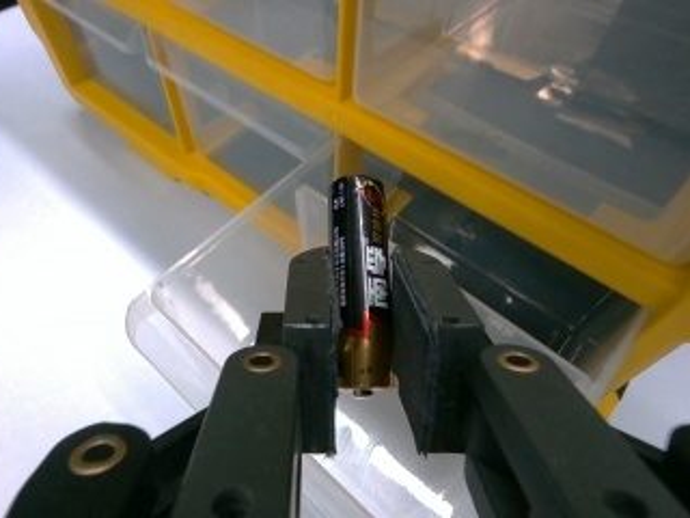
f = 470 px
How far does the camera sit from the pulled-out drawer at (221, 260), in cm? 15.5
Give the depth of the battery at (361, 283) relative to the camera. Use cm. 8.7
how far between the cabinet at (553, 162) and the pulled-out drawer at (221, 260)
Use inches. 4.1
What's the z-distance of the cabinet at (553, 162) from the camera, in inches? 5.2
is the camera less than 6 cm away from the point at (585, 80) No.
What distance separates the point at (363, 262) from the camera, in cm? 8.9
